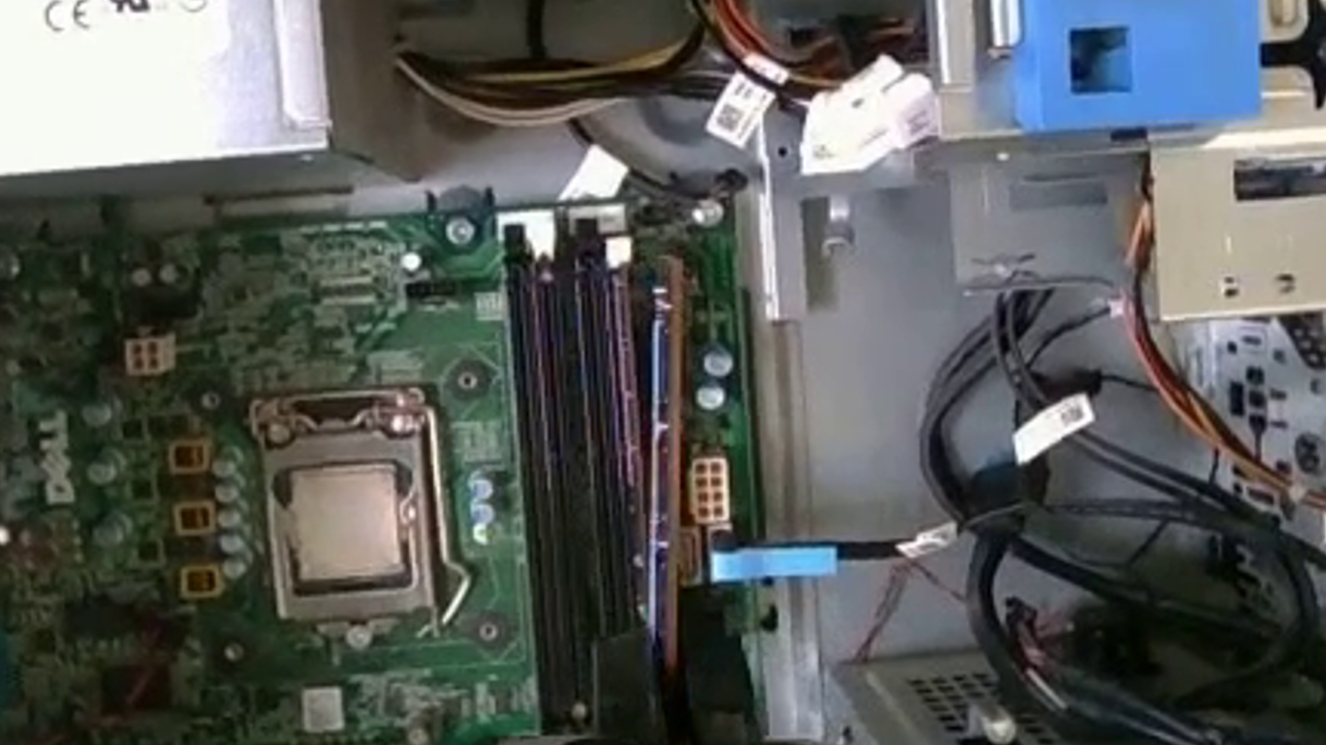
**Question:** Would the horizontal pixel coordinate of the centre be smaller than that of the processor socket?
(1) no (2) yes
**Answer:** (1)

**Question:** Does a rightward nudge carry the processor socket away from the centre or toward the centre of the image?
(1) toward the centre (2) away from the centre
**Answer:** (1)

